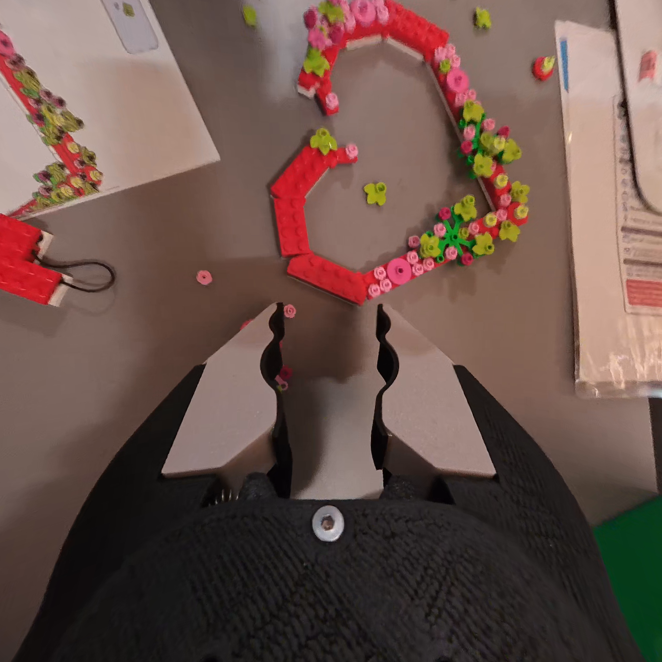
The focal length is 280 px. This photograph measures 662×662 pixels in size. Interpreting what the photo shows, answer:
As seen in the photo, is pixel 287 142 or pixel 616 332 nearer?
pixel 287 142

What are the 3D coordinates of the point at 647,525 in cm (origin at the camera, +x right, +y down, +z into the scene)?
(22.1, 13.6, 19.4)

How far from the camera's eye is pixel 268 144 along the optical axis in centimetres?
16.6

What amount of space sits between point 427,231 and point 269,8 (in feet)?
0.545

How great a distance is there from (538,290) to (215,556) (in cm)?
24.1

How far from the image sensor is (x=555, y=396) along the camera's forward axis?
20.2 cm

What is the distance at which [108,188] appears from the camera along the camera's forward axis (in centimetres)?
14.6

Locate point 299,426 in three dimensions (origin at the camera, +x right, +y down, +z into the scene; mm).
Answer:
(-19, 56, 163)

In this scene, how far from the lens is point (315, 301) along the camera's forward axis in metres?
0.168

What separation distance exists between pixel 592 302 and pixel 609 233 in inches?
2.33

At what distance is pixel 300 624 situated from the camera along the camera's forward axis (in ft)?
0.129

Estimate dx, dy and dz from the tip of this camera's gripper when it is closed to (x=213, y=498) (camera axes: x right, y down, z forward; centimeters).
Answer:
(-2.5, 5.0, -9.3)

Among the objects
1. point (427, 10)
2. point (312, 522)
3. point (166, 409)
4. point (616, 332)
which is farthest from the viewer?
point (616, 332)

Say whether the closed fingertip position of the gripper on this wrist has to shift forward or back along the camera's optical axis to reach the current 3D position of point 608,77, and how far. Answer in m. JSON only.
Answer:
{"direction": "forward", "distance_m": 0.070}

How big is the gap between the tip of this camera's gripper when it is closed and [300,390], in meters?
0.053

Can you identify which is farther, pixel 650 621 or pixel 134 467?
pixel 650 621

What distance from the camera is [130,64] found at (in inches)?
5.86

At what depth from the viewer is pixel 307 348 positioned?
0.166 meters

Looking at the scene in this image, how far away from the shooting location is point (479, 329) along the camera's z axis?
0.626 feet

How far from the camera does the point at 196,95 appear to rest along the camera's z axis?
0.157m

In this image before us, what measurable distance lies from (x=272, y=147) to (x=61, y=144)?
10.6cm

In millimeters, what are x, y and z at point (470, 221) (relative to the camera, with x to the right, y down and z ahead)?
(96, -75, 191)

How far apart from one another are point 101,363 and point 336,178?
0.168 meters

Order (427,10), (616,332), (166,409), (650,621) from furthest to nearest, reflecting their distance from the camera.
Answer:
(616,332) → (427,10) → (650,621) → (166,409)

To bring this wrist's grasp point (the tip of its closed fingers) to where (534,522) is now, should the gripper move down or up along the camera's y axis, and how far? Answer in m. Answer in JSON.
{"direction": "down", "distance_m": 0.050}

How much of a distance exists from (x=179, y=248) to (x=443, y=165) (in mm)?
178
